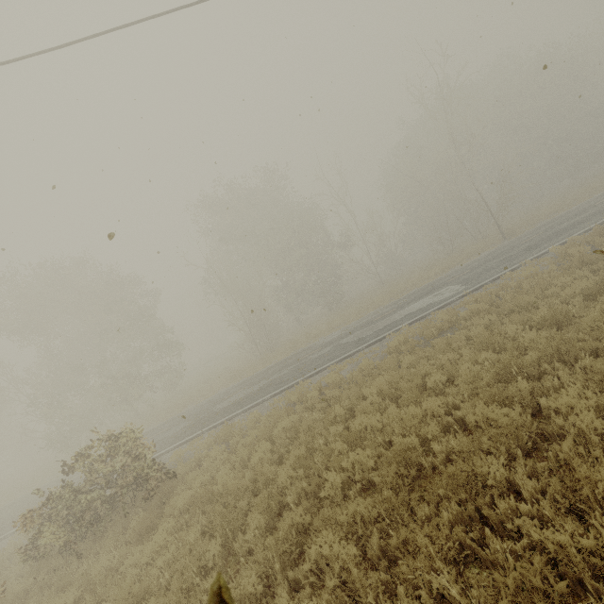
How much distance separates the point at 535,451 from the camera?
4.79m

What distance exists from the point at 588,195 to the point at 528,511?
1204 inches

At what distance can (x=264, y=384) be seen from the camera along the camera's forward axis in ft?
53.2

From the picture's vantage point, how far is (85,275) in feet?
92.9

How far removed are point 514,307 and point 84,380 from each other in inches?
1129

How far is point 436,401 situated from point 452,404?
338 millimetres

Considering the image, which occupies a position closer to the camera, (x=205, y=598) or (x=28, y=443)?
(x=205, y=598)

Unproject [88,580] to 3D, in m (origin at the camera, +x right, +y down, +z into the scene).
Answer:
(-4.85, 6.32, 6.85)

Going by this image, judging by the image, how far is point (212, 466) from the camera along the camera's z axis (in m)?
9.59

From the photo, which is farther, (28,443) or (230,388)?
(28,443)

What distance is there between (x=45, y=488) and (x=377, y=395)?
22.5 m

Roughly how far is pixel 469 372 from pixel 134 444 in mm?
10077

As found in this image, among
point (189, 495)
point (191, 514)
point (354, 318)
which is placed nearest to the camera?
point (191, 514)

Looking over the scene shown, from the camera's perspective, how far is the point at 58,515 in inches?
325

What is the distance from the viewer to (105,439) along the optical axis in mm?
9500

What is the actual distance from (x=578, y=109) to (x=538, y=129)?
3541mm

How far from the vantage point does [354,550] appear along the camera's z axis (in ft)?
13.0

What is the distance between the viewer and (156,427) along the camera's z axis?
66.7 feet

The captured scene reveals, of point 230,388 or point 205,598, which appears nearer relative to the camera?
point 205,598

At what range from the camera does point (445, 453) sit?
5480 millimetres

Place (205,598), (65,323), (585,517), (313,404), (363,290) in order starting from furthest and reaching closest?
(363,290)
(65,323)
(313,404)
(205,598)
(585,517)
